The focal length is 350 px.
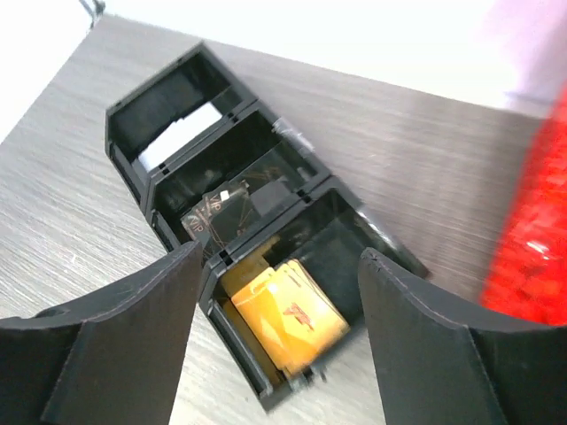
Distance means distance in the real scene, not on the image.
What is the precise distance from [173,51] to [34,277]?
365 mm

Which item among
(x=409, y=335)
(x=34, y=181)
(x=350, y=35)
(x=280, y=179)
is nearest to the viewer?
(x=409, y=335)

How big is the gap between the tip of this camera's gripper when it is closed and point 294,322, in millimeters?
205

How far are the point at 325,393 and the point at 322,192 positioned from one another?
187mm

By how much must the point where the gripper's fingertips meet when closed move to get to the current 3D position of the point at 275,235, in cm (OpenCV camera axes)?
(-0.6, 0.3, 16.0)

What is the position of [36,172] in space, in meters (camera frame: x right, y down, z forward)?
(-0.350, -0.056, 0.484)

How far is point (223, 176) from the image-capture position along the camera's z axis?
0.404 m

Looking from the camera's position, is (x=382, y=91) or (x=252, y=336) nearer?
(x=252, y=336)

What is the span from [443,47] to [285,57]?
0.201m

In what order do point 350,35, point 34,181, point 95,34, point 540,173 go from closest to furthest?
point 540,173 < point 350,35 < point 34,181 < point 95,34

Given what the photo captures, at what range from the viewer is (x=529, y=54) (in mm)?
347

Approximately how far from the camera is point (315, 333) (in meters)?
0.326

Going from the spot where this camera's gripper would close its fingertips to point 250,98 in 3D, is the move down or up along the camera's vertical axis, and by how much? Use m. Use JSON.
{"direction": "up", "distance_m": 0.136}

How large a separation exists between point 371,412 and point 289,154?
259 millimetres

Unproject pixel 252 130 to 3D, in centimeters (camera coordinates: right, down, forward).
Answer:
(-3.5, -8.8, 37.4)

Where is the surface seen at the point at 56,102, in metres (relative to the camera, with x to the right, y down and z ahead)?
(-0.351, -0.169, 0.527)

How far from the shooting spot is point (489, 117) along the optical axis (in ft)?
1.271

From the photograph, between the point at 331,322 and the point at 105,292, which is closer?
the point at 105,292

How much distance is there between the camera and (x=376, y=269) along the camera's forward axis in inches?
4.81

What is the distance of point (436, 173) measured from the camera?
14.76 inches

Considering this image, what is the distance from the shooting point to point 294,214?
30.6cm

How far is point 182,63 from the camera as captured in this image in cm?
40.5

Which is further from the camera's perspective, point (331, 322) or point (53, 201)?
point (53, 201)

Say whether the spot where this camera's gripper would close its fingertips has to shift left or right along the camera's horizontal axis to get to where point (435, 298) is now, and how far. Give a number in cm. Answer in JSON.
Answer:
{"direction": "right", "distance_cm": 4.2}

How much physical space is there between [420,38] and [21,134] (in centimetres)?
56.9

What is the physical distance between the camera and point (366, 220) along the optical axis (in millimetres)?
290

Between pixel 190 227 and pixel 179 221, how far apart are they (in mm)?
16
